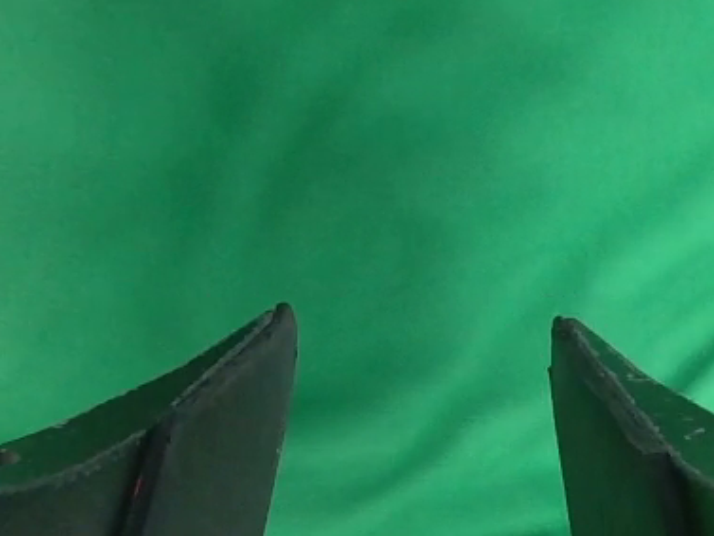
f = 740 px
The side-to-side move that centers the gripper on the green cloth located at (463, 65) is eight millimetres right.
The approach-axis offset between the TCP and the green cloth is seventy-eight millimetres.
